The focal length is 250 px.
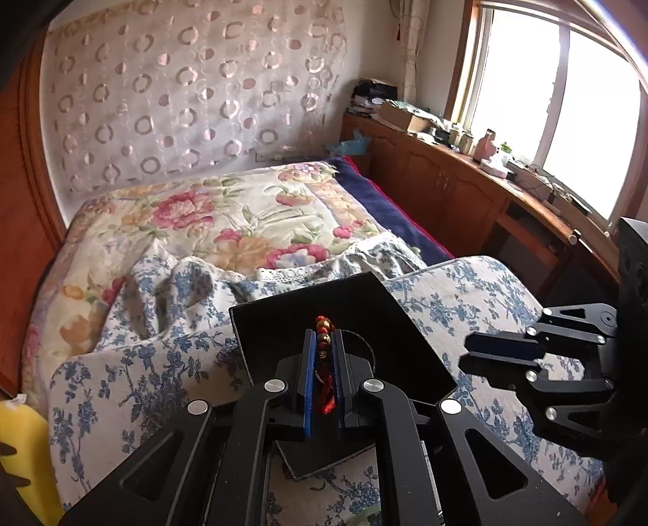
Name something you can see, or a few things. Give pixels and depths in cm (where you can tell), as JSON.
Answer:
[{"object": "black jewelry box", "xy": [283, 334], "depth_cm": 20.8}, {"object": "flowered bedspread", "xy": [227, 219], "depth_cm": 82.9}, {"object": "yellow cushion", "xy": [22, 453]}]

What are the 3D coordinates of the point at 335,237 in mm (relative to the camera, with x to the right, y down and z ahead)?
(37, -125, 813)

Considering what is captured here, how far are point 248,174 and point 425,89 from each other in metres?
1.580

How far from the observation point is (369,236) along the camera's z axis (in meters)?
0.846

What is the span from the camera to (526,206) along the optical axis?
33.84 inches

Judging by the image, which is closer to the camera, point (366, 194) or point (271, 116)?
point (366, 194)

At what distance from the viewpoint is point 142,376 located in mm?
167

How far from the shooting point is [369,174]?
69.65 inches

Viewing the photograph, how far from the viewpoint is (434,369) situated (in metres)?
0.163

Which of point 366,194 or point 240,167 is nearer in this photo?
point 366,194

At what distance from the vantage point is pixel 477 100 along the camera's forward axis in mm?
1257

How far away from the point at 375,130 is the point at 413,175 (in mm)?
495

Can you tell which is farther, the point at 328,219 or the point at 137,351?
the point at 328,219

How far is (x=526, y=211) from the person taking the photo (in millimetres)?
957

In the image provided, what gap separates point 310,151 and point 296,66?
2.497 ft

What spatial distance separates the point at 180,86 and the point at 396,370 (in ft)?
6.257

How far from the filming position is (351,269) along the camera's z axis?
0.647 m

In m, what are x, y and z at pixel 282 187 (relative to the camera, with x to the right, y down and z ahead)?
(-0.181, -0.389, 1.047)
